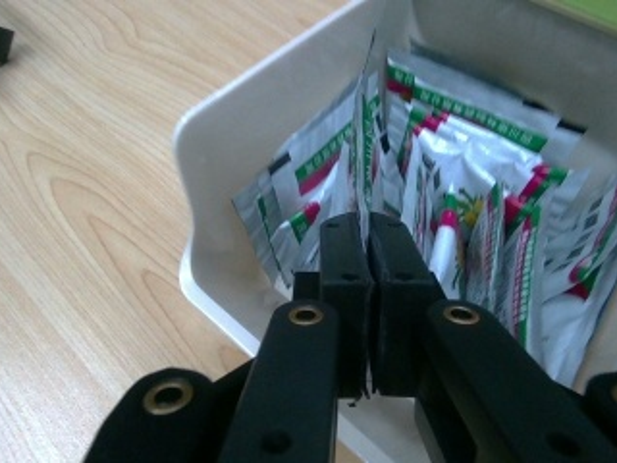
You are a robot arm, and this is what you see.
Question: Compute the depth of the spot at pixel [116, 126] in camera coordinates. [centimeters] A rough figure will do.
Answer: 27 cm.

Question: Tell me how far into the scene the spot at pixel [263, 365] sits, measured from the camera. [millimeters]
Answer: 61 mm.

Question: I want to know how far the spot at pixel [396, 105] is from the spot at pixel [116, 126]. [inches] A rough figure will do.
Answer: 7 in.

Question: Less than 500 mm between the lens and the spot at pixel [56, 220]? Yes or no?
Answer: Yes.

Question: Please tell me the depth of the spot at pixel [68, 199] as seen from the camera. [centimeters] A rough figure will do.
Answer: 24 cm.

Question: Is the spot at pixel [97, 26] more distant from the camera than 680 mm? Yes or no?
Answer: No.

